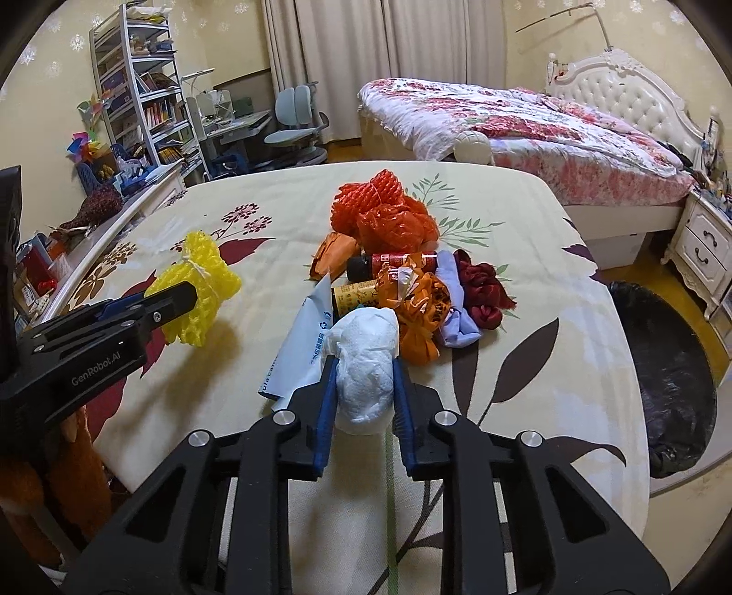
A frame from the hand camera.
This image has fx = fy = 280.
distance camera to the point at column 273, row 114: 2197 mm
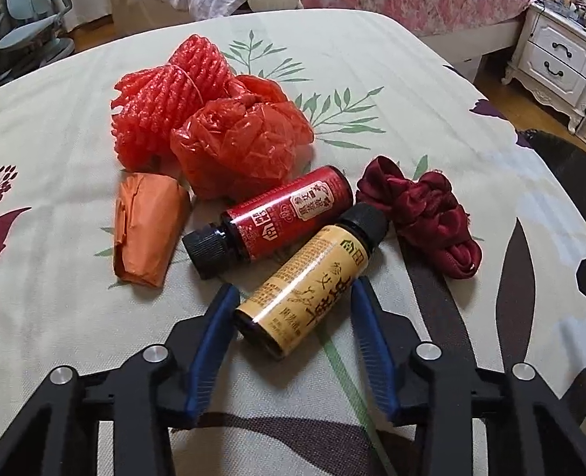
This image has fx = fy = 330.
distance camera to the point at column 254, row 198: 130 mm
